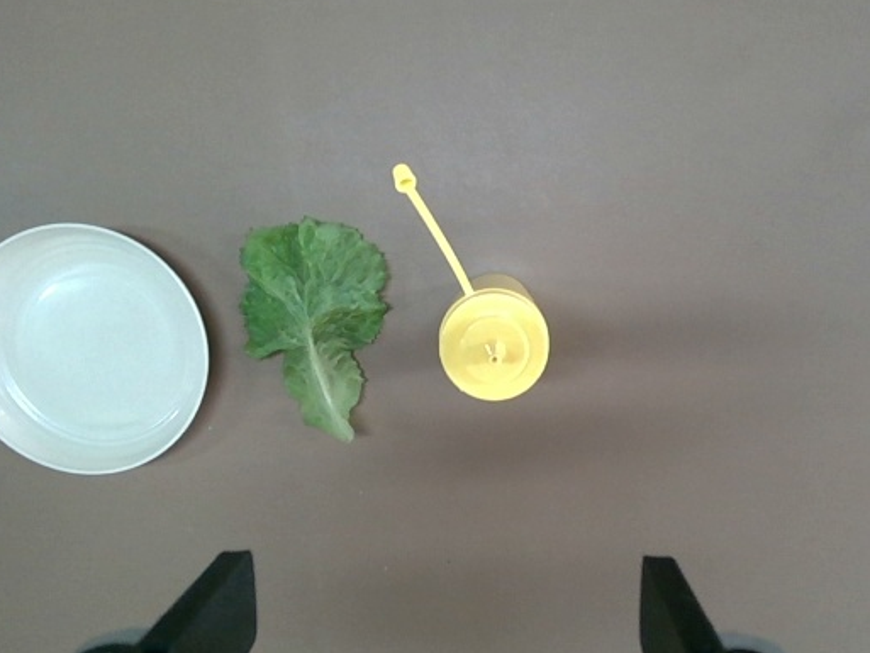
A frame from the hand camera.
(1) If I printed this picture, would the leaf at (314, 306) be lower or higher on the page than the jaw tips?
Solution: higher
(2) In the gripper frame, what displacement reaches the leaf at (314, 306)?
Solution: 12.8 centimeters to the left, 4.0 centimeters up, 35.5 centimeters forward
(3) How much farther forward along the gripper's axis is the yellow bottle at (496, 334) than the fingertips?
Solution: about 20.1 centimeters
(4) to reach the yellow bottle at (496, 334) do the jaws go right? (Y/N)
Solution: Y
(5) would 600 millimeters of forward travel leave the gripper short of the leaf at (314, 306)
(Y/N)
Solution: N
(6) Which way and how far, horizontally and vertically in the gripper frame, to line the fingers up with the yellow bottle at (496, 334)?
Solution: 1.2 centimeters to the right, 3.6 centimeters up
